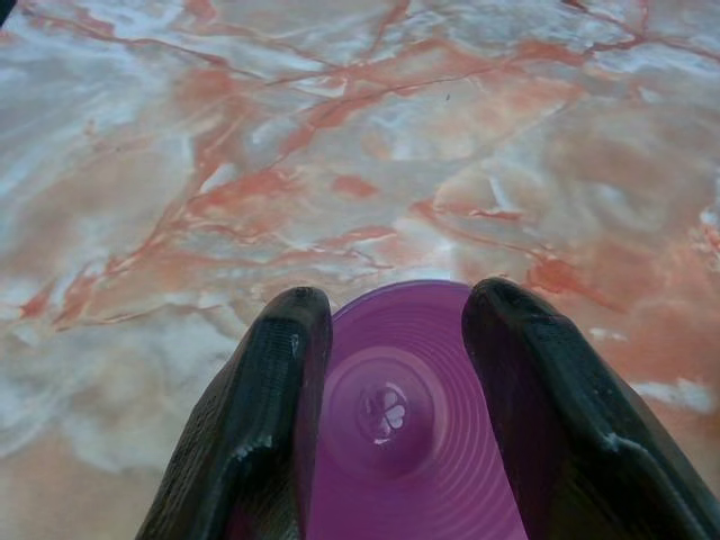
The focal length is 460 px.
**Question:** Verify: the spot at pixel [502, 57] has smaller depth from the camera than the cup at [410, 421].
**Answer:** No.

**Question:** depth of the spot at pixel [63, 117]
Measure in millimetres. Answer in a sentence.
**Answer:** Measured from the camera, the spot at pixel [63, 117] is 291 millimetres away.

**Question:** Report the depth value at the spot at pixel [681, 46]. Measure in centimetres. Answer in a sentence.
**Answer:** The estimated depth of the spot at pixel [681, 46] from the camera is 40.9 centimetres.

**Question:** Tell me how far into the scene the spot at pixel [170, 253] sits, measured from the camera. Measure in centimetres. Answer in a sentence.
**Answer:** Looking through the camera, the spot at pixel [170, 253] is about 22.9 centimetres away.

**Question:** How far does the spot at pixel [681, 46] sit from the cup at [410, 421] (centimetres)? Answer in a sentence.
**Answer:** The real-world distance between the cup at [410, 421] and the spot at pixel [681, 46] is approximately 45.2 centimetres.

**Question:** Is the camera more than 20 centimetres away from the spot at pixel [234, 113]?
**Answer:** Yes.

